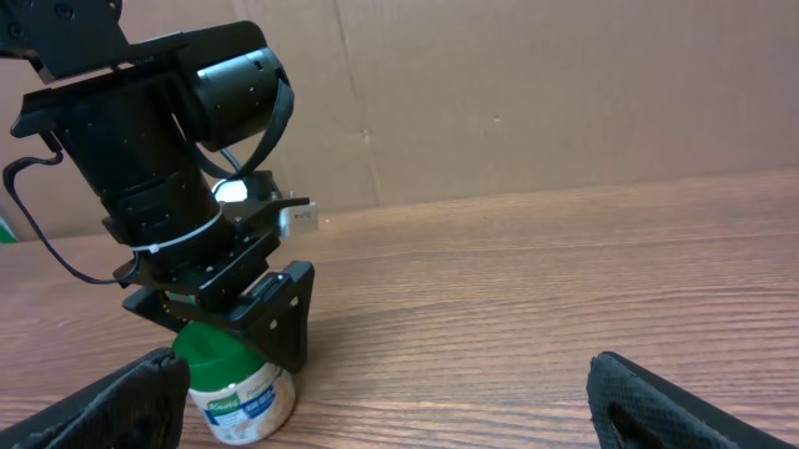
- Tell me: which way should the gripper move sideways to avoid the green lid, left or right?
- Right.
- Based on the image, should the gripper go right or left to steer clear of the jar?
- Right.
